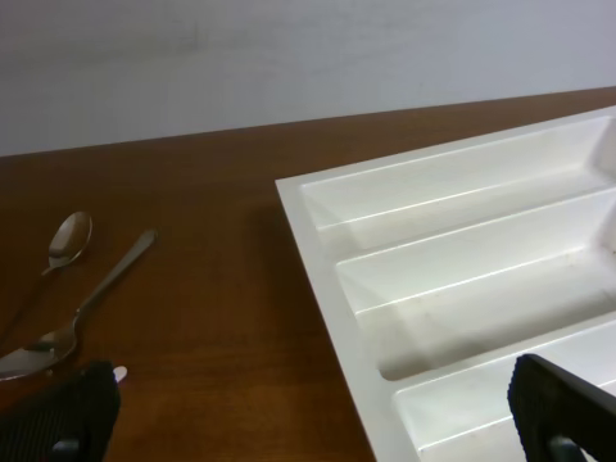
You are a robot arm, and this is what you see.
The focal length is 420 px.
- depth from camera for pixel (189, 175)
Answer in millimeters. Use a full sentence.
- The estimated depth of pixel (189, 175) from the camera is 524mm.
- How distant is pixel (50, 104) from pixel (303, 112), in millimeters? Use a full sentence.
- As the crow flies, pixel (303, 112) to pixel (50, 104) is 369mm.
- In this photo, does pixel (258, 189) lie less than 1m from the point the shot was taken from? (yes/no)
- yes
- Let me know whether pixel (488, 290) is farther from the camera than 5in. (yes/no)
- yes
